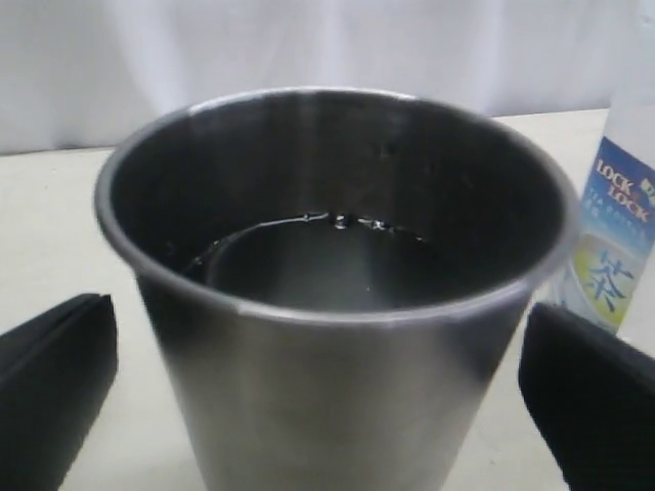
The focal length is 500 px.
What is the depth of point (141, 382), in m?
0.229
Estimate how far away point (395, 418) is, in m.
0.082
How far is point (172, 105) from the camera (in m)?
0.418
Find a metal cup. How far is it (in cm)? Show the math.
Location: (299, 399)
Edge pixels: (140, 289), (533, 289)
Apparent span = 533 - 140 = 393 px
Physical span ≈ 5.9 cm
Distance = focal length · physical span / apparent span = 500 · 5.9 / 393 = 7.5 cm
